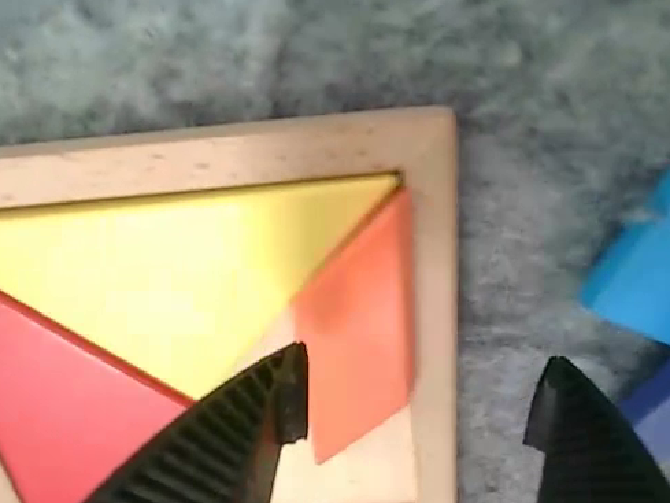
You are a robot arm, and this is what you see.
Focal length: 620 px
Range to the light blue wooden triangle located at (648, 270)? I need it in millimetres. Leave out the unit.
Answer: 130
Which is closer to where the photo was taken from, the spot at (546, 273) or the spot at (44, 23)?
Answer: spot at (44, 23)
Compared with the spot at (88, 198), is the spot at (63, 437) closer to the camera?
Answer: no
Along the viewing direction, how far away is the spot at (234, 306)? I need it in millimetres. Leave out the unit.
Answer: 134
